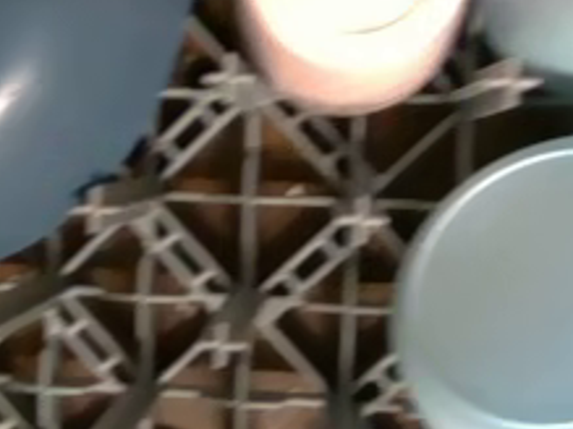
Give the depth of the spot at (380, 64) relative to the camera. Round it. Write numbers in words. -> Twenty-two centimetres
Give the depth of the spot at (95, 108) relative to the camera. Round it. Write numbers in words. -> Twenty-three centimetres
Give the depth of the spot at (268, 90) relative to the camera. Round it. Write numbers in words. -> Thirty centimetres
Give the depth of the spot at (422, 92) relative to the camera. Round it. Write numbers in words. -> Thirty-one centimetres
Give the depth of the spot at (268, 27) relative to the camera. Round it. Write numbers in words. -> Twenty-two centimetres
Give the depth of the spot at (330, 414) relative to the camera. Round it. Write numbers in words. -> Thirty-one centimetres
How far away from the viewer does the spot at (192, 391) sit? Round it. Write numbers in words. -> Thirty-three centimetres
